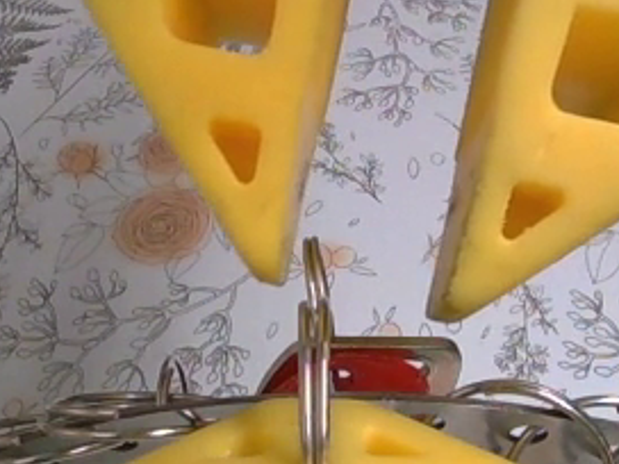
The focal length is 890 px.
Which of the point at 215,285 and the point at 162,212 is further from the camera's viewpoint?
the point at 162,212

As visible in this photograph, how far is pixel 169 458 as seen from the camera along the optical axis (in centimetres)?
8.1

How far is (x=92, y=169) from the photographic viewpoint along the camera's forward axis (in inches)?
14.99

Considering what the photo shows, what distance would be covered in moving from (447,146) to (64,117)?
0.568 feet

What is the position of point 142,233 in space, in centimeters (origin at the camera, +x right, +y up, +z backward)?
(-6.7, 0.0, -35.7)

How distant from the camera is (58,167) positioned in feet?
1.257

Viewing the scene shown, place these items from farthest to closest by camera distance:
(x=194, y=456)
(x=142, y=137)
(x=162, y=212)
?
1. (x=142, y=137)
2. (x=162, y=212)
3. (x=194, y=456)

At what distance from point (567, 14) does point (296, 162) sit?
2.9 cm

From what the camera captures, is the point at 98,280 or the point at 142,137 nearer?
the point at 98,280

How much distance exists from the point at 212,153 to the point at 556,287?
263mm

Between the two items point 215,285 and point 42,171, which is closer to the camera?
point 215,285

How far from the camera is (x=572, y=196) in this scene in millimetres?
83

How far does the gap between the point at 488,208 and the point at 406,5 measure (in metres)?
0.369

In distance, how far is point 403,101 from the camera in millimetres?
392

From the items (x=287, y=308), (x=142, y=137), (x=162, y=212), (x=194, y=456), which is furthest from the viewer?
(x=142, y=137)

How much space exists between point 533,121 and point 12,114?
36.4 centimetres

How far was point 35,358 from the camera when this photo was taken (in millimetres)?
324

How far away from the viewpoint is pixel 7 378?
1.052 feet

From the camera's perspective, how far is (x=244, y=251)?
0.287ft

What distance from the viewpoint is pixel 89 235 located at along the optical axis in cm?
35.8

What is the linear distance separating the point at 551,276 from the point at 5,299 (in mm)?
205

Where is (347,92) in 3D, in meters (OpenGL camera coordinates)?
(0.017, 0.064, -0.399)

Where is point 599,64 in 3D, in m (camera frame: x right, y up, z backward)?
(0.029, 0.017, -0.087)
